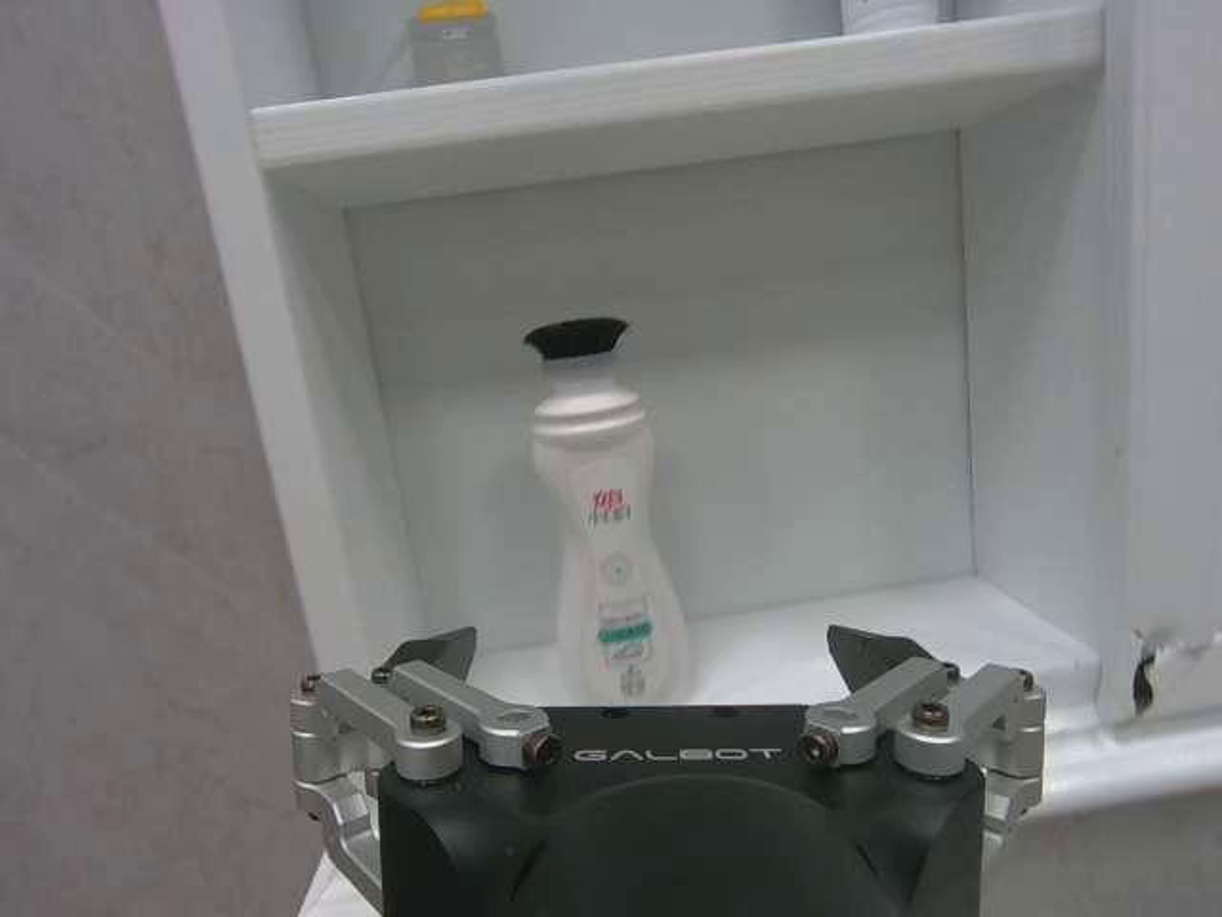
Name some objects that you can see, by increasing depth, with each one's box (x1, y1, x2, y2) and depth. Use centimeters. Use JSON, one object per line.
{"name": "white bottle", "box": [525, 319, 689, 705], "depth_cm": 28.0}
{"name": "clear bottle with yellow cap", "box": [409, 0, 504, 86], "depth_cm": 28.6}
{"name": "white shelf cabinet", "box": [162, 0, 1222, 814], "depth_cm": 35.4}

